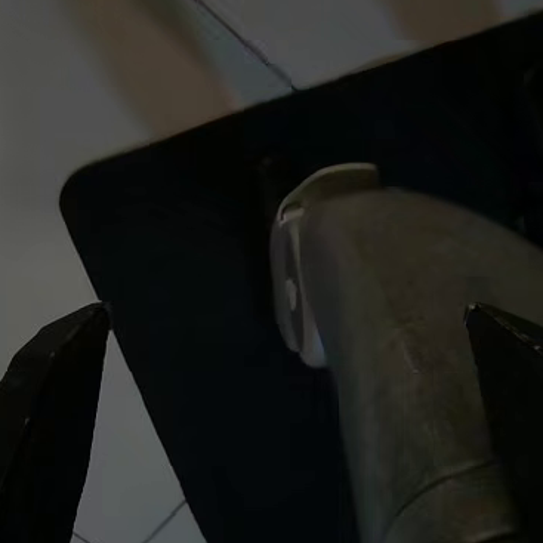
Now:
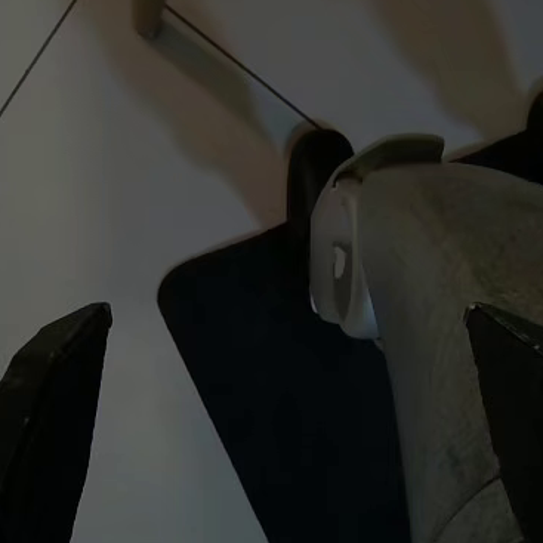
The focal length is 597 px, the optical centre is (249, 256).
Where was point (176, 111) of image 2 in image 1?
[82, 6]
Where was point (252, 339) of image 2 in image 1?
[156, 251]
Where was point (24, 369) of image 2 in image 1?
on the gripper
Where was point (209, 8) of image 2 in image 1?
out of view
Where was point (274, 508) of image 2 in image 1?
[178, 432]
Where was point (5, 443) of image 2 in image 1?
on the gripper
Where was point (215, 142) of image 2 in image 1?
[122, 41]
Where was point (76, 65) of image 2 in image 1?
out of view
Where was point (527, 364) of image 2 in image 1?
on the gripper
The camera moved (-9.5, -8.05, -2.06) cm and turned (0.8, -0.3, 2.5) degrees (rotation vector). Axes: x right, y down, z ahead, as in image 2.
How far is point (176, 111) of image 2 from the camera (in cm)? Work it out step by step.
Match in image 1: (82, 6)
Lens distortion: small
Without the rotation = (82, 6) rotated by (-0.8, 0.3, -2.5) degrees = (76, 23)
Disparity in x = 76 - 176 = -100 px
Pixels from centre = 76 - 249 = -173 px
Depth = (focal length · move right - pixels from centre · move ahead) / disparity = (597 · (-9.5) - (-173) · (-2.06)) / (-100) = (-5671.5 - 356.38) / (-100) = -6027.88 / (-100) = 60.3 cm
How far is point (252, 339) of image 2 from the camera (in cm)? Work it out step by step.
Match in image 1: (156, 251)
Lens distortion: small
Without the rotation = (156, 251) rotated by (-0.8, 0.3, -2.5) degrees = (159, 263)
Disparity in x = 159 - 252 = -93 px
Pixels from centre = 159 - 249 = -90 px
Depth = (focal length · move right - pixels from centre · move ahead) / disparity = (597 · (-9.5) - (-90) · (-2.06)) / (-93) = (-5671.5 - 185.4) / (-93) = -5856.9 / (-93) = 63.0 cm
